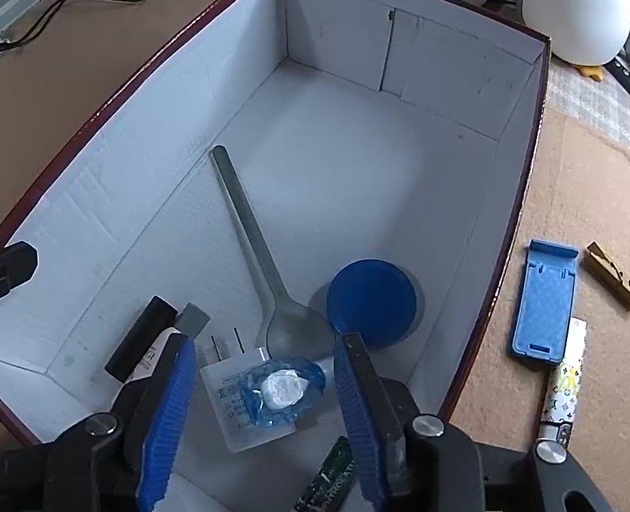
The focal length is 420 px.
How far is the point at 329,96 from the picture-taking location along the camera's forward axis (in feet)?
1.00

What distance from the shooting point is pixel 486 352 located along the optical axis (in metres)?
0.23

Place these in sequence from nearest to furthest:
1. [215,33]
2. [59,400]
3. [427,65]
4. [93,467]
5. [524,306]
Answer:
[93,467]
[59,400]
[215,33]
[524,306]
[427,65]

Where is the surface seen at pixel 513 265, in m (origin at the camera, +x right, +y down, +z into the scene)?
(0.130, 0.008, 0.254)

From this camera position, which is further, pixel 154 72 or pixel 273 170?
pixel 273 170

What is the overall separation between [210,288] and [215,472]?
0.10 metres

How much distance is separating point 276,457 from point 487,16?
0.28 meters

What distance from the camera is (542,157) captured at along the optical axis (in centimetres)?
29.2

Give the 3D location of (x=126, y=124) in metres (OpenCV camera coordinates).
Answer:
(-0.093, -0.066, 0.189)

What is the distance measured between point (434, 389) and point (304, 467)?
0.310 feet

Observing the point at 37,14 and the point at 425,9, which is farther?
the point at 37,14

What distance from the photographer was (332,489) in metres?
0.18

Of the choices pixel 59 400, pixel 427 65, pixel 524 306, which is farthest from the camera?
pixel 427 65

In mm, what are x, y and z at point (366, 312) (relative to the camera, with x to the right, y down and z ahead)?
(27, 30, 223)

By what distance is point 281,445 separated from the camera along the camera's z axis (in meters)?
0.21

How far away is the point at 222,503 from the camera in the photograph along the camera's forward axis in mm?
190

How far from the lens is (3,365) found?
16.6 cm

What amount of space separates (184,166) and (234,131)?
0.157 feet

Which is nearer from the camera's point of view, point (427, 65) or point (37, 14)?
point (427, 65)

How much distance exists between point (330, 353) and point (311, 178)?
114mm

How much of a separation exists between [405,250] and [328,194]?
60 millimetres

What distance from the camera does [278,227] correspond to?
257 millimetres

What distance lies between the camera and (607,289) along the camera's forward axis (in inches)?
9.80
